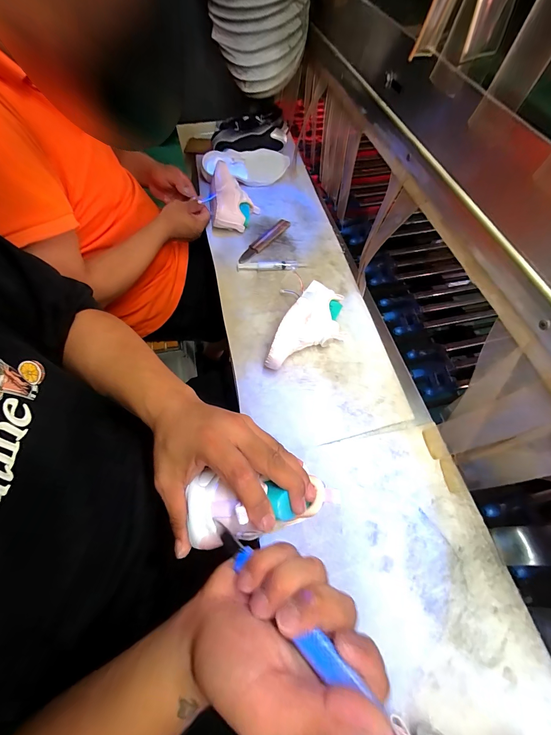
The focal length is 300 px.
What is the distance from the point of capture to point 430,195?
0.418 m

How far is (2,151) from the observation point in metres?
0.372

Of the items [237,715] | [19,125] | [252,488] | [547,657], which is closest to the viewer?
[237,715]

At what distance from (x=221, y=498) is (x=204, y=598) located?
6.8 centimetres

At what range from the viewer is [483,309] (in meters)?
0.622

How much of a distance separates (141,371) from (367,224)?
69.4 cm

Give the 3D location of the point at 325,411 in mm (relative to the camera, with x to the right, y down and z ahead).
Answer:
(79, 70, 479)

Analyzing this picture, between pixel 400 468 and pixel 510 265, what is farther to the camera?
pixel 400 468

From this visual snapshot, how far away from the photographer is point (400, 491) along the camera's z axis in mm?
422

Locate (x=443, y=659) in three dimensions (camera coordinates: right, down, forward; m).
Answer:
(0.185, 0.322, 0.335)

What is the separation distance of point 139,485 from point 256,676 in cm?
26.9

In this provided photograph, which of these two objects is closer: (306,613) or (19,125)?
(306,613)

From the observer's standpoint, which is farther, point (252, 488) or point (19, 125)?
point (19, 125)

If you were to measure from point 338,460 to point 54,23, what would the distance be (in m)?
0.668

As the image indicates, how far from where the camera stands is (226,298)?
0.593 meters

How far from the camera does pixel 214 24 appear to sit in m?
0.644

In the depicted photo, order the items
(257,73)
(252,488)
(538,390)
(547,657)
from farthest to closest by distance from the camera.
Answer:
(257,73)
(547,657)
(538,390)
(252,488)

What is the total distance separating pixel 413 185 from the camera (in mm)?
446

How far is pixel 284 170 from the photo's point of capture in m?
0.784

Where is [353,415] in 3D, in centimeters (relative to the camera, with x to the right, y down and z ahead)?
(12.2, 7.5, 47.5)

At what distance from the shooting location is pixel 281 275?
62.5cm

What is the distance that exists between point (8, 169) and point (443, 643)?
765 mm

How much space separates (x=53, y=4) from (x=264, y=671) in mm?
675
